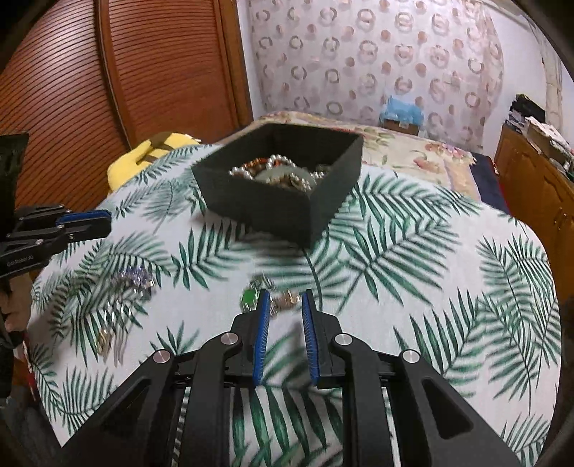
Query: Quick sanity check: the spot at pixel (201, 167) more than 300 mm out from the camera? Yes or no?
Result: No.
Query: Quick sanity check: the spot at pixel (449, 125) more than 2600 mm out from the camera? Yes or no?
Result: No.
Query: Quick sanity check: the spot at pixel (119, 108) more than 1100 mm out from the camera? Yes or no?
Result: No.
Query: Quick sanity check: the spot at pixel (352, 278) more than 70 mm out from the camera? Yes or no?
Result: Yes.
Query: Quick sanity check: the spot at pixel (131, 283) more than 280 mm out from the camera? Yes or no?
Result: No.
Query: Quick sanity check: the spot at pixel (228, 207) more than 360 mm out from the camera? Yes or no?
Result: No.
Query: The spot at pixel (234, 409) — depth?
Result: 102 mm.
